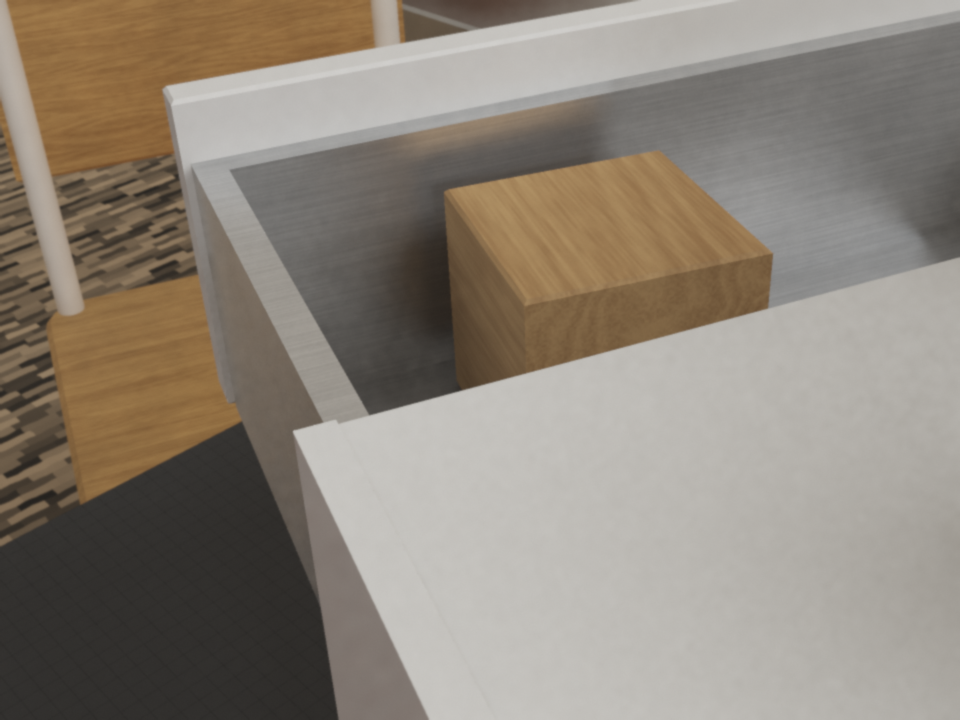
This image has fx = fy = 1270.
Please compare the point at (x=534, y=53) and the point at (x=254, y=549) and say which is nearer to the camera.
(A) the point at (x=534, y=53)
(B) the point at (x=254, y=549)
-> A
Could you estimate how far the point at (x=44, y=617) is from the camera?
(A) 32.1 centimeters
(B) 17.6 centimeters
(C) 9.7 centimeters
(D) 58.4 centimeters
-> D
Hey, which is nearer the camera, the point at (x=711, y=172) or the point at (x=709, y=292)?
(A) the point at (x=711, y=172)
(B) the point at (x=709, y=292)
-> B
What's the camera depth reading for the point at (x=494, y=15)?
(A) 138.3 centimeters
(B) 89.1 centimeters
-> A
Depth of the point at (x=634, y=264) from the viewer?
(A) 50.6 centimeters
(B) 28.7 centimeters
-> B
